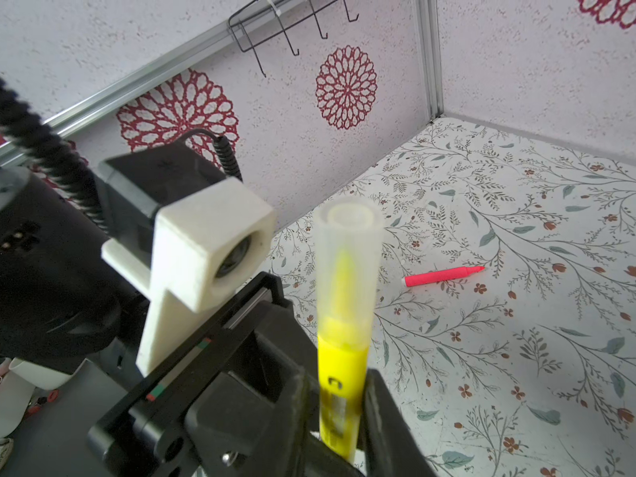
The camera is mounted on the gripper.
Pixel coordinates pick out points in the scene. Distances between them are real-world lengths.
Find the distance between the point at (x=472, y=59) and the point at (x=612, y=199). about 403 millimeters
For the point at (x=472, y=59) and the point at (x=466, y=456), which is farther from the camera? the point at (x=472, y=59)
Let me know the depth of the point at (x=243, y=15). about 470 millimeters
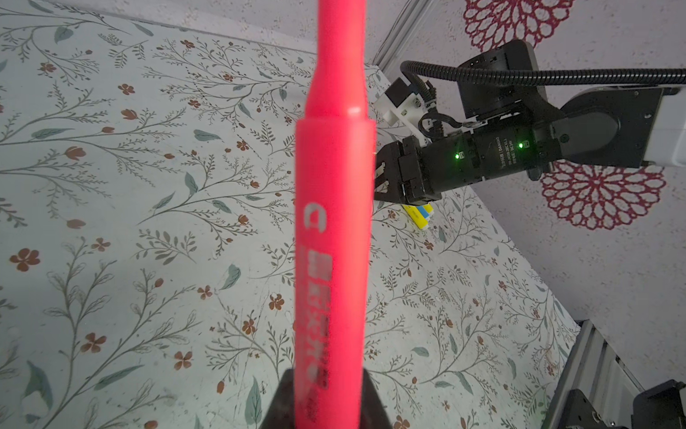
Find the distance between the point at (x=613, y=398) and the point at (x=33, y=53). about 919 millimeters
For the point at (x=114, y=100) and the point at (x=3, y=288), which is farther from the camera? the point at (x=114, y=100)
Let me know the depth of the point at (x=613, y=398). about 511 millimeters
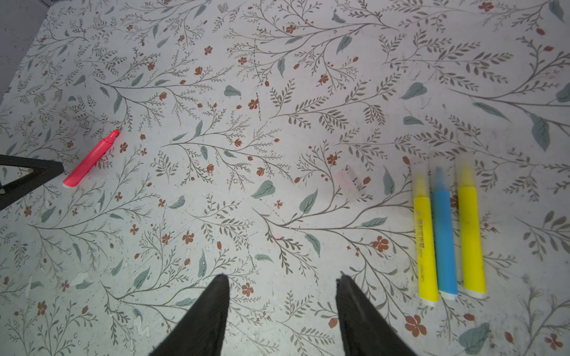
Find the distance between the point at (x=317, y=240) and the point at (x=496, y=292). about 173 millimeters
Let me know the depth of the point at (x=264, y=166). about 273 millimeters
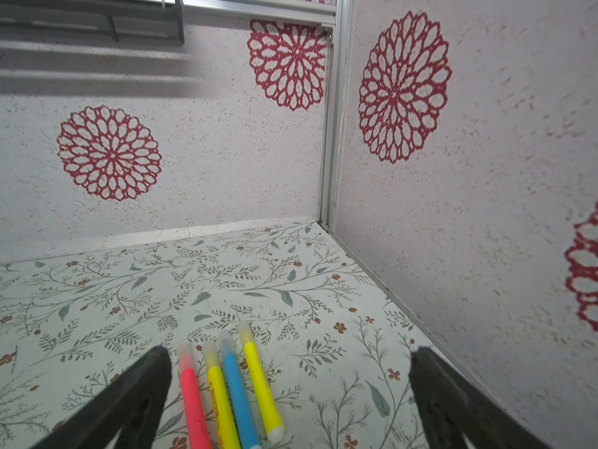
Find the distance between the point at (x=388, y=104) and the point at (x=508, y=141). about 209 millimeters
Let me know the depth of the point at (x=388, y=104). about 437 millimeters
